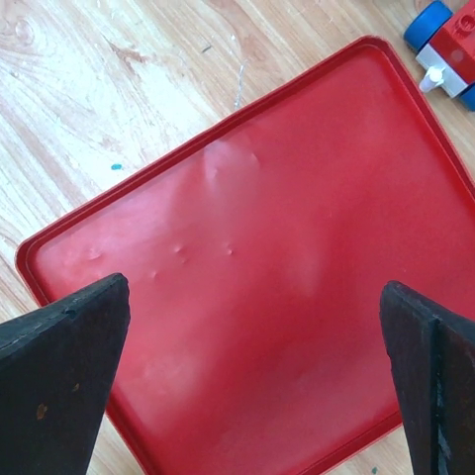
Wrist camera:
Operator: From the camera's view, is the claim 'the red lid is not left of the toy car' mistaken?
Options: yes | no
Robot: yes
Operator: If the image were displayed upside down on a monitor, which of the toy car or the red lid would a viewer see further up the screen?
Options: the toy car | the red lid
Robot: the red lid
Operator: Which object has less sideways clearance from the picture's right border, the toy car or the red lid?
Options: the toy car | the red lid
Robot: the toy car
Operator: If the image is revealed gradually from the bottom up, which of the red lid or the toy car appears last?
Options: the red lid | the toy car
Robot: the toy car
